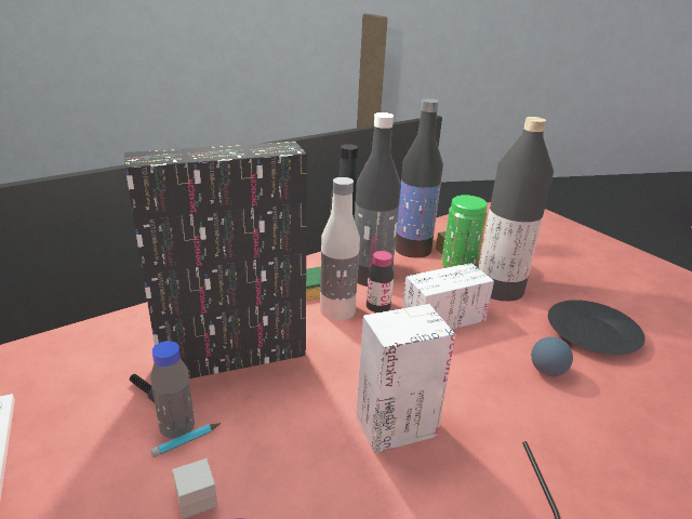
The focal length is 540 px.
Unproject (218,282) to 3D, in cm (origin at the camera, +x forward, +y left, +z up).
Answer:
(69.5, 16.3, -3.0)

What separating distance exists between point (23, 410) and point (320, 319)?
42.9cm

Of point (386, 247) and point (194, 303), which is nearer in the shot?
point (194, 303)

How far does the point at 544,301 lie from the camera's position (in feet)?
3.164

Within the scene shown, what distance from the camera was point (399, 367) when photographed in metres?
0.596

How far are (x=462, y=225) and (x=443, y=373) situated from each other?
41.5 centimetres

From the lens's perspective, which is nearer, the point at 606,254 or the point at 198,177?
the point at 198,177

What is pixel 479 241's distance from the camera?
39.49 inches

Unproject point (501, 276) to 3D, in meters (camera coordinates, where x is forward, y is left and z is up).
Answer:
(0.936, -0.268, -0.029)

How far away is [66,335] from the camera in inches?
32.40

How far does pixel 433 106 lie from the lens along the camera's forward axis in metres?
0.958

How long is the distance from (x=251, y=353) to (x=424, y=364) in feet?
0.896

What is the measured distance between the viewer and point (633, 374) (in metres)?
0.800

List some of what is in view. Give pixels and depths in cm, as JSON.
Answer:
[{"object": "pencil", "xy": [183, 439], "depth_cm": 64.8}, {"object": "bottle", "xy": [380, 282], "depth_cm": 88.1}]

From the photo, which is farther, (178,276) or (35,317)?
(35,317)

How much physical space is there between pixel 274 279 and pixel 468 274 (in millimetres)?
334

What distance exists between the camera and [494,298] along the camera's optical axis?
961 mm

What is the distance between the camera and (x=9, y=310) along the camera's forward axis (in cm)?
107.6
